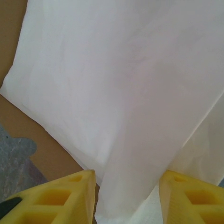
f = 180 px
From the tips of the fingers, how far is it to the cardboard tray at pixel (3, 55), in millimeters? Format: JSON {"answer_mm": 215}
